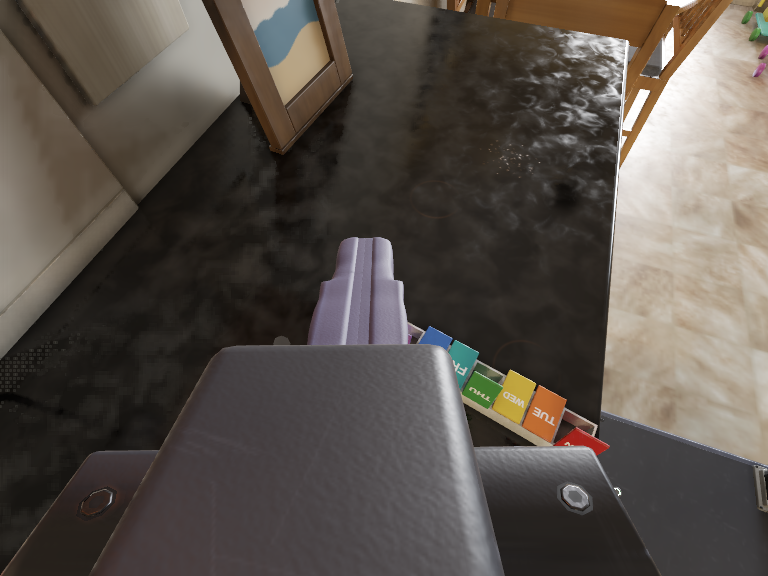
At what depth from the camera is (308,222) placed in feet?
1.698

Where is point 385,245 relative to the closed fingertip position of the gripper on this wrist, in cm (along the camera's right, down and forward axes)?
(0.8, -0.3, -1.2)

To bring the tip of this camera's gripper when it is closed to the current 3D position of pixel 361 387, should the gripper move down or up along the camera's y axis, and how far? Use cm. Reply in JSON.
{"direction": "down", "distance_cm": 2.5}

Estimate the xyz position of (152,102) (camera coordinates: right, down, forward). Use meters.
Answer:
(-0.303, -0.243, 0.512)

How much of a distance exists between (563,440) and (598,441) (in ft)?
0.099

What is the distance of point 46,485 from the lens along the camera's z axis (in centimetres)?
35.7

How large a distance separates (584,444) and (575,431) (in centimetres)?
1.7

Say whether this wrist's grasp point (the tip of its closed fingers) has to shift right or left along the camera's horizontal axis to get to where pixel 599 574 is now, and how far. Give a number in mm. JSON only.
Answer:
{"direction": "right", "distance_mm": 34}

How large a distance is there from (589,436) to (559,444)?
0.035 m

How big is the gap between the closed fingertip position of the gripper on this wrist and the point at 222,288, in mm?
350

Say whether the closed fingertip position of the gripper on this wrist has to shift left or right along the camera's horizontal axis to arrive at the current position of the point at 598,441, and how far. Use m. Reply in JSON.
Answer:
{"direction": "right", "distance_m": 0.178}

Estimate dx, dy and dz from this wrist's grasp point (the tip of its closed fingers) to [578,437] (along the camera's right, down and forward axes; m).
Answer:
(0.167, 0.136, 0.152)

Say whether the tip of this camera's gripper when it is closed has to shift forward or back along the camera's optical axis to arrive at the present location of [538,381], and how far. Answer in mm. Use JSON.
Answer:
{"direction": "forward", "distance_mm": 238}

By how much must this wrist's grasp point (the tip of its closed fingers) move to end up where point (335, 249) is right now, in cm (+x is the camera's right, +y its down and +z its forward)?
(-5.4, -3.5, 32.7)

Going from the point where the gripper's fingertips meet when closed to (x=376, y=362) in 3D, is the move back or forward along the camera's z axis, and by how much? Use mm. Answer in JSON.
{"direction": "back", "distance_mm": 120}

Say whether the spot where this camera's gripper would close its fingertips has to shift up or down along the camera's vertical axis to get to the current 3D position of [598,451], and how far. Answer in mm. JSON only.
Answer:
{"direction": "down", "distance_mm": 147}

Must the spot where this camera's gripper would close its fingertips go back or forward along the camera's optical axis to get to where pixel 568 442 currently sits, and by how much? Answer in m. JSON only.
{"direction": "forward", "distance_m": 0.164}

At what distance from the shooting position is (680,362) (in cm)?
137.3

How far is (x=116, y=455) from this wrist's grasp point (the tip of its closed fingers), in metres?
0.119

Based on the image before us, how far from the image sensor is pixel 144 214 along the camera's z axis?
0.525 m
